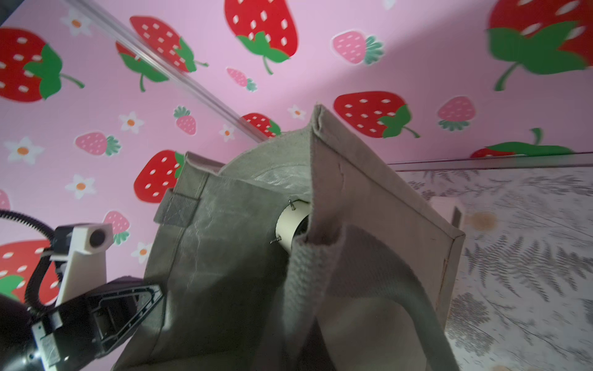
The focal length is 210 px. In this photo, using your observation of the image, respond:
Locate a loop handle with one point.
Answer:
[320, 289]

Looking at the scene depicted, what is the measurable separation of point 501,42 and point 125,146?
0.883 meters

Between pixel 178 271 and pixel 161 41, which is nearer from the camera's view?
pixel 178 271

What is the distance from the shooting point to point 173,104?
710 mm

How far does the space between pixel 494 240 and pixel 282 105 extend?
0.590 metres

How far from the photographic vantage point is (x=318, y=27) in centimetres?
38.5

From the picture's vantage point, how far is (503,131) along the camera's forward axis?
1.343 ft

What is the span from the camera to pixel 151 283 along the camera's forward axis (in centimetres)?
22.7

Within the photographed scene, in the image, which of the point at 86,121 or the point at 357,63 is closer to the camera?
the point at 357,63

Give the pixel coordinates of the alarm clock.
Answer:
(290, 225)

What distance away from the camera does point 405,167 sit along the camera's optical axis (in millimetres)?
606

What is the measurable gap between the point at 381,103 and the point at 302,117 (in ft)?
0.829

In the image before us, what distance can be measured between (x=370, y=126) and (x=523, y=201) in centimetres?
33.4

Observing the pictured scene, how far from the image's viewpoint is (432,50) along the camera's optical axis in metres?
0.340

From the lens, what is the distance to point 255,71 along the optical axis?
0.560m

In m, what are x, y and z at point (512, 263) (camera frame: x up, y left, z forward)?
(-0.135, -0.391, 0.370)

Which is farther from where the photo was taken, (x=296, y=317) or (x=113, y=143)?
(x=113, y=143)

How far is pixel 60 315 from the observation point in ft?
0.672

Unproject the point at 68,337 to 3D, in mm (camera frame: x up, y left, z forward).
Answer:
(-146, 226, 208)
